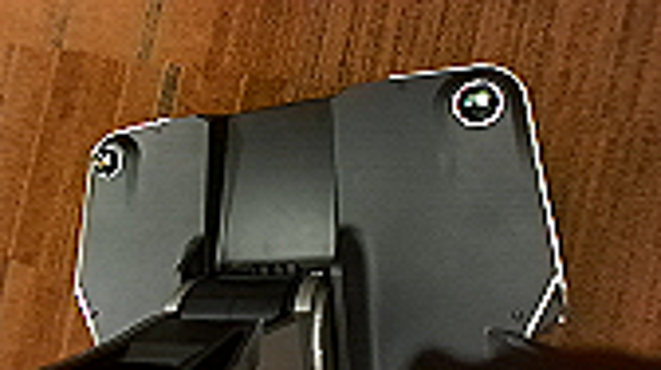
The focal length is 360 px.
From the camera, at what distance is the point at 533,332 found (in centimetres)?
37.0

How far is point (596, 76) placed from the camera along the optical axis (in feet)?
1.954

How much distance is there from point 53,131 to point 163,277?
2.332ft

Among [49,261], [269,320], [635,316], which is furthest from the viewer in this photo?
[49,261]

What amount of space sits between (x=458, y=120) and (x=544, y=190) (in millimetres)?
120

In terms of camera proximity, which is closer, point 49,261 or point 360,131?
point 360,131

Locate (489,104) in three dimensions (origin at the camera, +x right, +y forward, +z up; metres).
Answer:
(0.183, 0.405, 0.092)

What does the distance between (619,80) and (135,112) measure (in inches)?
39.25

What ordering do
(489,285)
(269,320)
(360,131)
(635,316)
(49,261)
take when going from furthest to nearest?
(49,261) > (635,316) > (360,131) > (489,285) > (269,320)

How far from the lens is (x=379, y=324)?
40.5 cm

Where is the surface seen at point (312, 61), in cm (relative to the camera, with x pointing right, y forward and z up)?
(-3.4, 73.7, 25.7)

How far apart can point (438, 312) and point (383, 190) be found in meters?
0.150

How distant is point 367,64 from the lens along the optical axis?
71.0 cm

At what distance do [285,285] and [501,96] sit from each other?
32.0 centimetres

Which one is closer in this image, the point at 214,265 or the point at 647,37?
the point at 214,265

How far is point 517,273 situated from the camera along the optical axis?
378mm

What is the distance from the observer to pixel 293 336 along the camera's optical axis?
1.076 feet

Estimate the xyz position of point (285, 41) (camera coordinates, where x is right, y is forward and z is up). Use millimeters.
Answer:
(-93, 753, 304)

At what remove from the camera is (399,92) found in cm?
43.5

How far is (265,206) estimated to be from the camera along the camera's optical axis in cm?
47.8

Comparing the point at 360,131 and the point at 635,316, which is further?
the point at 635,316

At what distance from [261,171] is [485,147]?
284mm

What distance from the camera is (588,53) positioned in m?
0.600
